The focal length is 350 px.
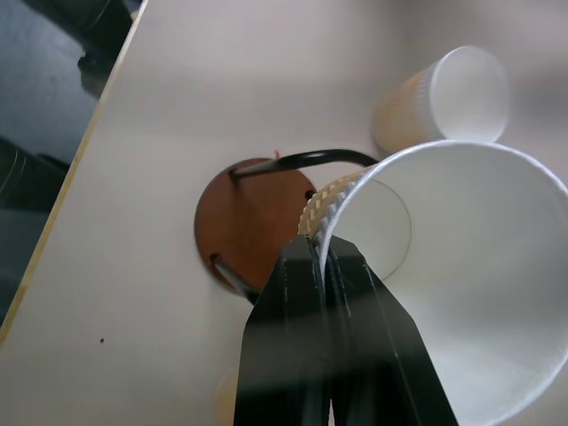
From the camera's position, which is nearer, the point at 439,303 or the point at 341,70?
the point at 439,303

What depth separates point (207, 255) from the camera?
0.263 meters

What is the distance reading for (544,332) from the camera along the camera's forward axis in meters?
0.091

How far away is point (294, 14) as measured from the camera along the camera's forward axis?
0.285 m

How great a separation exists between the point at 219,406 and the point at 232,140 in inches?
8.25

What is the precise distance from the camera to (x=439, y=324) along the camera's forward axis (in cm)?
12.1

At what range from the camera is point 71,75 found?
0.942m

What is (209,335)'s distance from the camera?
270mm

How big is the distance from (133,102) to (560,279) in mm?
259

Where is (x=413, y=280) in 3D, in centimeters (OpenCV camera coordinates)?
(5.7, 2.9, 14.9)

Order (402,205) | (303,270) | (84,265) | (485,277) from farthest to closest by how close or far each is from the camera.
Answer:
(84,265), (402,205), (485,277), (303,270)

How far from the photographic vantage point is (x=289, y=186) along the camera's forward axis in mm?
281

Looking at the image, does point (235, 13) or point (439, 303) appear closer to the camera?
point (439, 303)

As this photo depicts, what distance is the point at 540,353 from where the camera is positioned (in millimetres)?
89

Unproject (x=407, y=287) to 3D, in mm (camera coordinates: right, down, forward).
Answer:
(55, 32, 149)

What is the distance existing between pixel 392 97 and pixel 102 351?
0.287 m

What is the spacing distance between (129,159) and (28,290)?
0.111 meters

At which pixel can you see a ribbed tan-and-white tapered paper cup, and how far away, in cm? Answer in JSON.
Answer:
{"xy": [444, 284], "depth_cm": 13.0}
